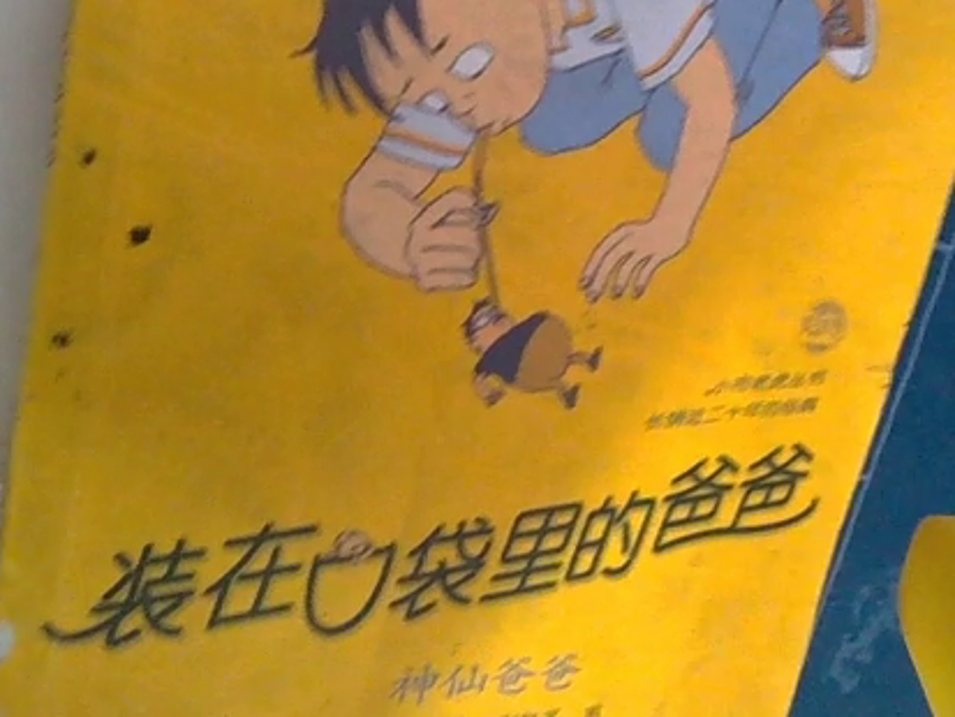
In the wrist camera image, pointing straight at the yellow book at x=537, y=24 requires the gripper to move up.
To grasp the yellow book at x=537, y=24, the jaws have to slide right.
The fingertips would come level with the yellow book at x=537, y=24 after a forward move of 0.058 m.
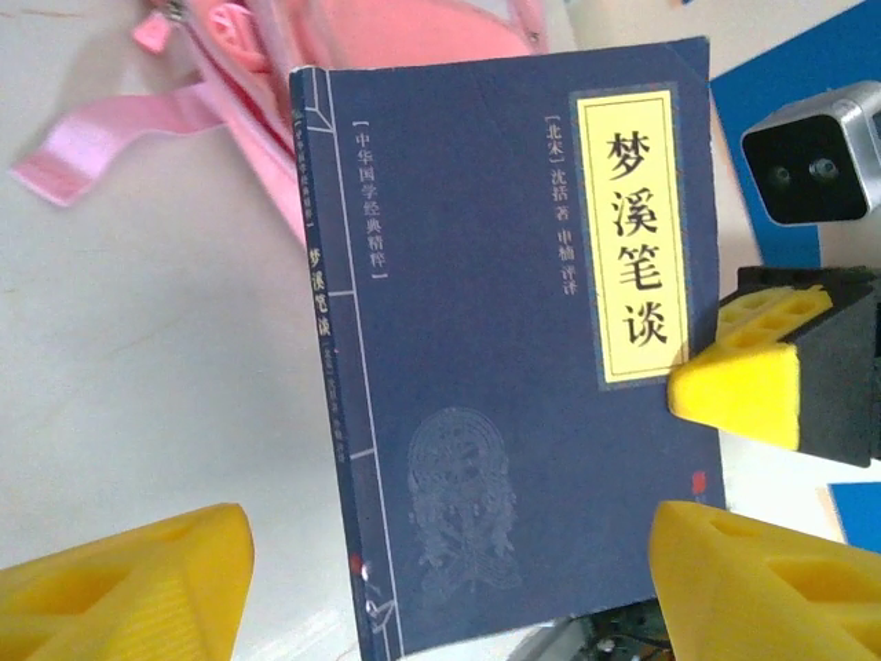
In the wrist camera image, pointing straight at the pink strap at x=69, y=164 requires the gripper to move up.
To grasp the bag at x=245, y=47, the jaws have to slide left.
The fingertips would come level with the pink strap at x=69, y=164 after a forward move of 0.182 m.
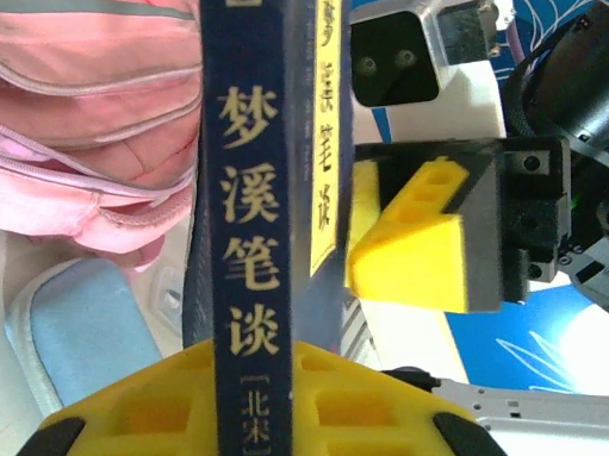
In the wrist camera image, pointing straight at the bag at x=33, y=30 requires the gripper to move up.
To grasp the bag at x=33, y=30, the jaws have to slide left.
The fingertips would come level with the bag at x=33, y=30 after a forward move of 0.211 m.
